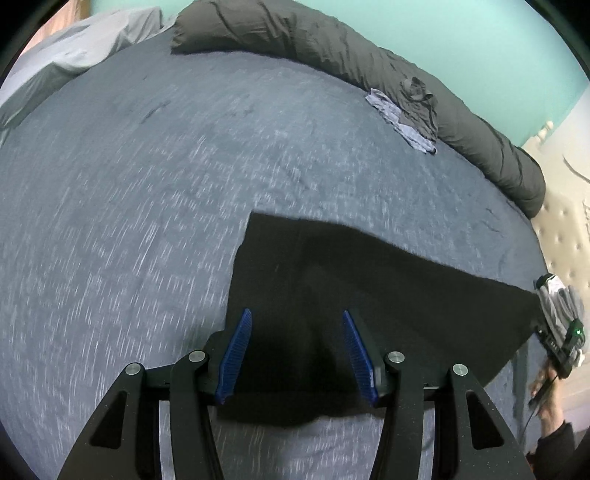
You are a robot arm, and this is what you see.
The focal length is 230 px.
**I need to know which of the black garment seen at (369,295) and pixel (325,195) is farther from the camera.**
Pixel (325,195) lies farther out.

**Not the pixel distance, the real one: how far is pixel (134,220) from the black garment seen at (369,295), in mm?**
Roughly 244 millimeters in a straight line.

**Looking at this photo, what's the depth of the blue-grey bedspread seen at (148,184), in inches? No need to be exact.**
Close to 8 inches.

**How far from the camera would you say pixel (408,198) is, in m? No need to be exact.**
About 0.35 meters.

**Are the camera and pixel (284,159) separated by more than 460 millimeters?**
No.

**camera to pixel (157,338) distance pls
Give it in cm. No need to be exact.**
It's roughly 15 centimeters from the lens.

